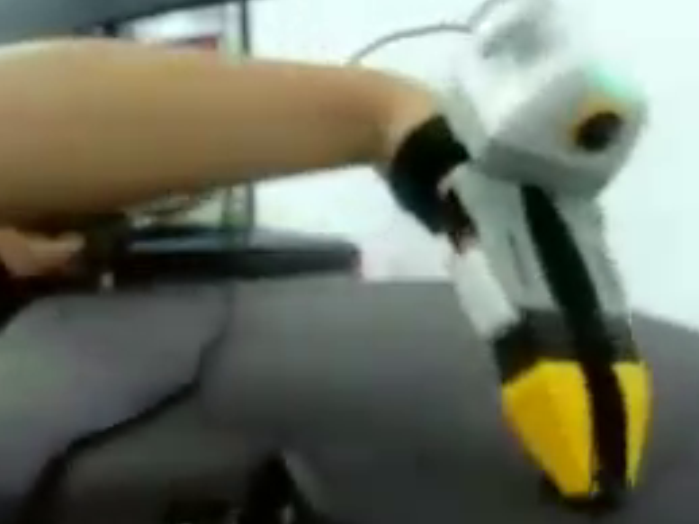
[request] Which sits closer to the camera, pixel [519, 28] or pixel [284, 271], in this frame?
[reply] Pixel [519, 28].
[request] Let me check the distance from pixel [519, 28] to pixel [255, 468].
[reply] Approximately 20.1 cm.
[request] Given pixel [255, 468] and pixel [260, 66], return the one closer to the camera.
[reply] Pixel [255, 468].
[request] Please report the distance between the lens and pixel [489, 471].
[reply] Approximately 22.3 cm.
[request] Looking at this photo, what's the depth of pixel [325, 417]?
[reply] Approximately 27.9 cm.
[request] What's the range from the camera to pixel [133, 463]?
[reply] Approximately 21.2 cm.
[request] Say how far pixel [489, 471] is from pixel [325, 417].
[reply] Approximately 9.2 cm.
